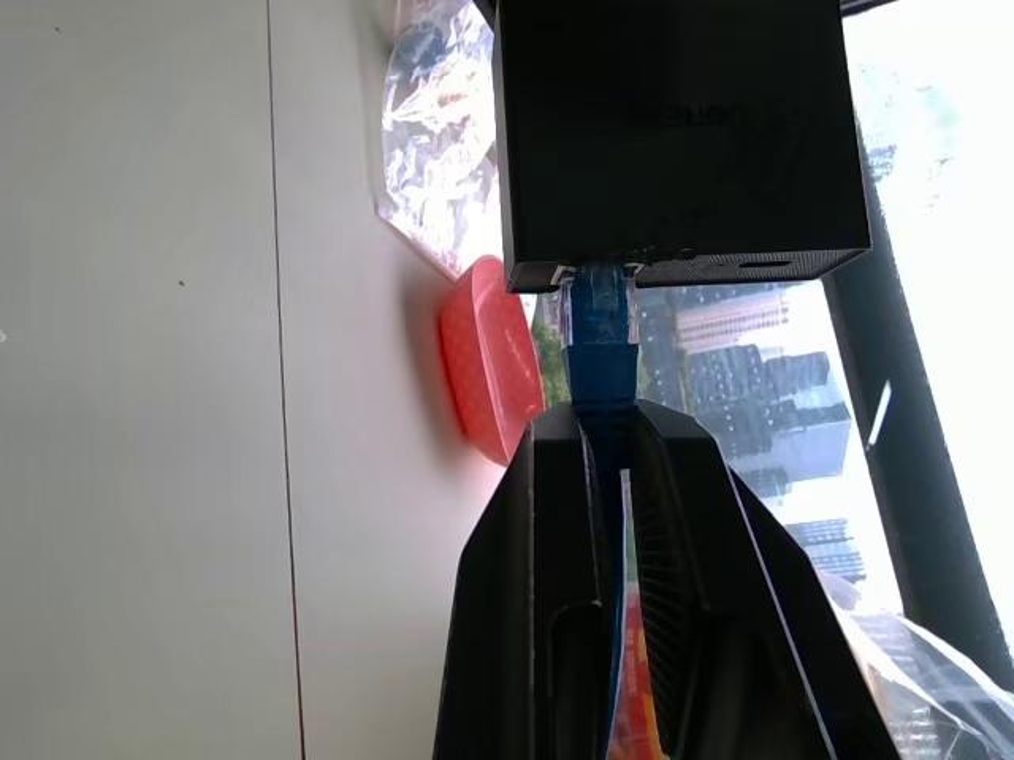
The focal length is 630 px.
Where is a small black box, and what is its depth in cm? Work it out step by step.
Position in the image: (677, 141)
Opposite edges: (497, 146), (854, 131)
Size in the image = sqrt((854 - 497)**2 + (146 - 131)**2) = 357 px
Actual size ~ 5.1 cm
Depth = focal length * actual size / size in the image = 630 * 5.1 / 357 = 9.0 cm
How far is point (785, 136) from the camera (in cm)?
8.9
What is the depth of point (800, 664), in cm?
5.7
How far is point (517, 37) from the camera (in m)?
0.090
